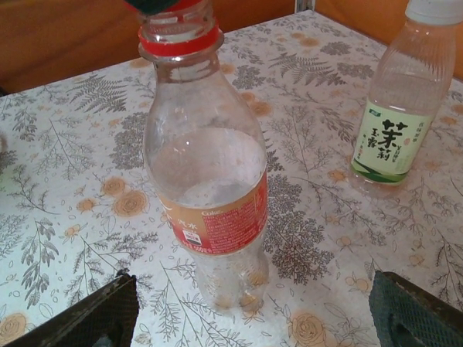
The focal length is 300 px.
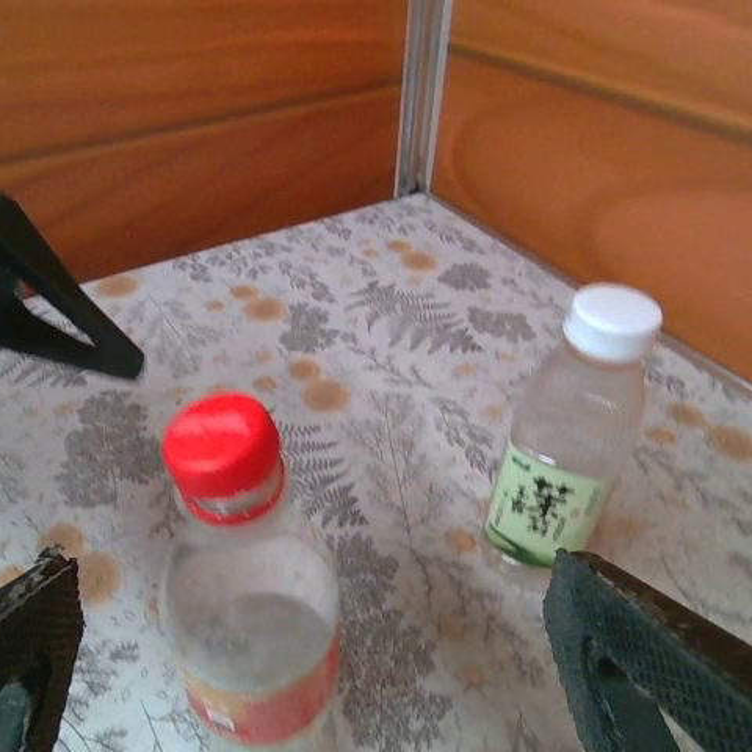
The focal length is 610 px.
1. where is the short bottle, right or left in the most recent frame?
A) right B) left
B
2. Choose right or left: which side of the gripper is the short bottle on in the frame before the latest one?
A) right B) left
A
